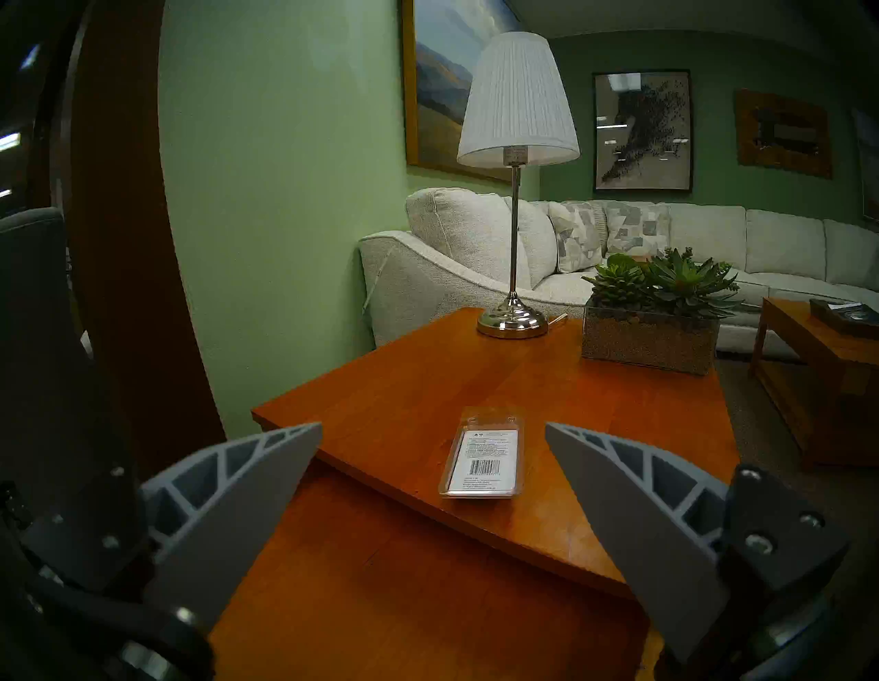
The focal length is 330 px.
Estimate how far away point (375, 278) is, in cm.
107.9
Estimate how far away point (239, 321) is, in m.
0.788
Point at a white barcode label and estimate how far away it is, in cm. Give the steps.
Pixel: (486, 455)
Endpoints: (456, 461), (516, 463)
Span in the image = √((516 - 456)² + (463 - 461)²) = 60 px
Actual span ≈ 5.7 cm
Depth = focal length × actual span / span in the image = 330 × 5.7 / 60 = 31.4 cm
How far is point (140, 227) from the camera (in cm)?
53.8
